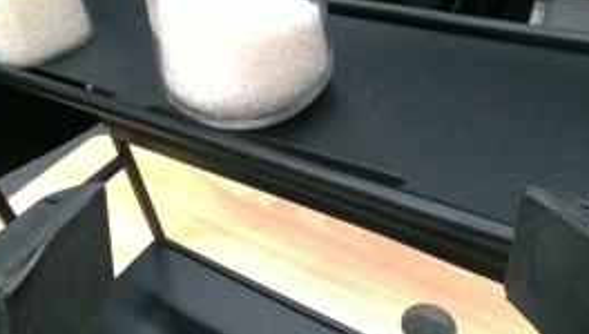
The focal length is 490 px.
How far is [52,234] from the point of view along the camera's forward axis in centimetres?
7.2

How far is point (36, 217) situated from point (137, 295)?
0.414 metres

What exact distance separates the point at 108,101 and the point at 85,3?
87mm

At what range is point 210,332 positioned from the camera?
1.393ft

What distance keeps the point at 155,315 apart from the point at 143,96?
0.303 metres

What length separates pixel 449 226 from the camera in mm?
124

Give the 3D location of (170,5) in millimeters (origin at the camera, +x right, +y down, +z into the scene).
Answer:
(-38, -49, 145)

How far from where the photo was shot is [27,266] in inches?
2.58

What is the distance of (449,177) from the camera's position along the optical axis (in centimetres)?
14.7

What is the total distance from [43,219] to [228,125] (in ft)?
0.310

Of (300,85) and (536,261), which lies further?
(300,85)

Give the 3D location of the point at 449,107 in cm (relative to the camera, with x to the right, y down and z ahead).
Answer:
(5.4, -2.1, 17.4)

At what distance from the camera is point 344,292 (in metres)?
0.462

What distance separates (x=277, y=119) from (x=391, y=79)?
0.052 meters

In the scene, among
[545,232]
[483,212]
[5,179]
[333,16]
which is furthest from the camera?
[5,179]

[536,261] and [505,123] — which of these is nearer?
[536,261]

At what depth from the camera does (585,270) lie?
0.253ft

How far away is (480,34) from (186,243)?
39.5 centimetres

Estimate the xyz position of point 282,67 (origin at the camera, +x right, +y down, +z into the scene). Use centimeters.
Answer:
(-0.4, -3.2, 15.5)

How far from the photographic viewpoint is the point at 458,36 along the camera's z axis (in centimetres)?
21.2

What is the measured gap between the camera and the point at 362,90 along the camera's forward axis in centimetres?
18.6

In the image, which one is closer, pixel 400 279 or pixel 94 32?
pixel 94 32

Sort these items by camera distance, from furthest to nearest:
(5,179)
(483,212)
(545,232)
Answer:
(5,179)
(483,212)
(545,232)
